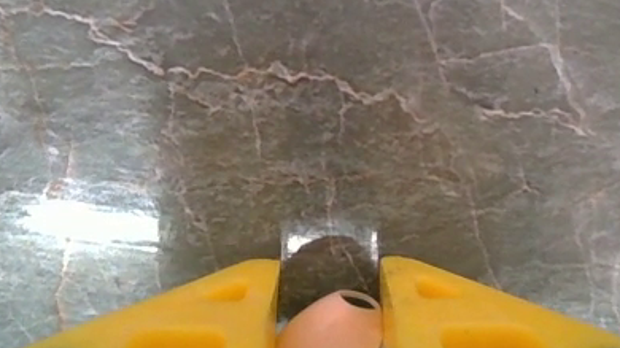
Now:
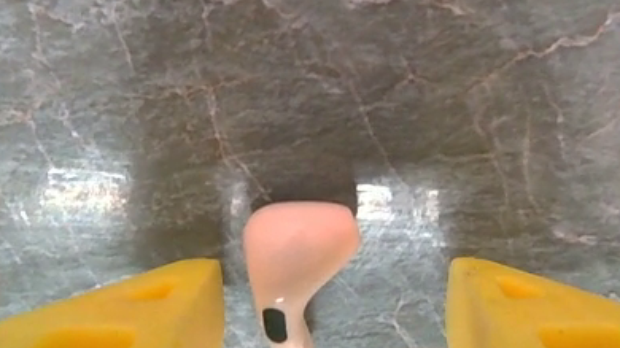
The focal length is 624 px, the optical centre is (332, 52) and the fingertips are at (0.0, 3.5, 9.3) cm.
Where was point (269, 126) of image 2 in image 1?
[382, 220]
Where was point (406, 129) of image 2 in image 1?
[511, 234]
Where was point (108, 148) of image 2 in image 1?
[218, 227]
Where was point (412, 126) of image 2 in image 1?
[517, 232]
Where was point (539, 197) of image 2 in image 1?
out of view
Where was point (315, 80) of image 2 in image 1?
[435, 181]
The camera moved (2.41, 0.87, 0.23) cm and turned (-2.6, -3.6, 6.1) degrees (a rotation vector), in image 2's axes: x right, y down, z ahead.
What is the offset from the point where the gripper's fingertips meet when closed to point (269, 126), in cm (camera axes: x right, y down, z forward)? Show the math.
In image 1: (382, 220)
Lens distortion: small
With the camera's turn undone = (382, 220) rotated by (2.6, 3.6, -6.1) degrees = (437, 183)
Shift in x = 437 - 269 = 168 px
Pixels from centre = 437 - 332 = 105 px
Depth = (focal length × move right - pixels from centre × move ahead) / shift = (624 × 2.41 - 105 × 0.23) / 168 = (1503.84 - 24.15) / 168 = 1479.69 / 168 = 8.8 cm
Right of the camera = (x - centre x) × depth / focal length = (269 - 332) × 8.8 / 624 = -0.9 cm
Down from the camera = (y - centre y) × depth / focal length = (126 - 52) × 8.8 / 624 = 1.0 cm
From the fingertips = (right, down, depth) - fingertips = (-0.9, 1.0, 8.8) - (0.0, 3.5, 9.3) = (-0.9, -2.5, -0.5) cm
Between the fingers? no
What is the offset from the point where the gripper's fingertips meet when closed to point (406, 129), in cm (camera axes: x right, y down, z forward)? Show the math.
In image 1: (511, 234)
Lens distortion: small
With the camera's turn undone = (511, 234) rotated by (2.6, 3.6, -6.1) degrees = (569, 185)
Shift in x = 569 - 406 = 163 px
Pixels from centre = 569 - 332 = 237 px
Depth = (focal length × move right - pixels from centre × move ahead) / shift = (624 × 2.41 - 237 × 0.23) / 163 = (1503.84 - 54.51) / 163 = 1449.33 / 163 = 8.9 cm
Right of the camera = (x - centre x) × depth / focal length = (406 - 332) × 8.9 / 624 = 1.1 cm
Down from the camera = (y - centre y) × depth / focal length = (129 - 52) × 8.9 / 624 = 1.1 cm
From the fingertips = (right, down, depth) - fingertips = (1.1, 1.1, 8.9) - (0.0, 3.5, 9.3) = (1.1, -2.4, -0.4) cm
Between the fingers? no
